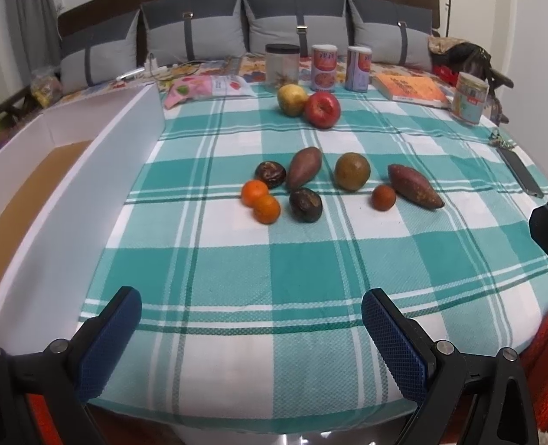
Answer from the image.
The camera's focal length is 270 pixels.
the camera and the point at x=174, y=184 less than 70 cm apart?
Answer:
Yes.
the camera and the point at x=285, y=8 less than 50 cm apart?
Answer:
No.
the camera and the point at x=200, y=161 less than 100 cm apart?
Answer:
Yes.
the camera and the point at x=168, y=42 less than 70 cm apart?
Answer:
No.
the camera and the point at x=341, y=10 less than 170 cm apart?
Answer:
Yes.
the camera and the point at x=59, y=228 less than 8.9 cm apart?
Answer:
No.
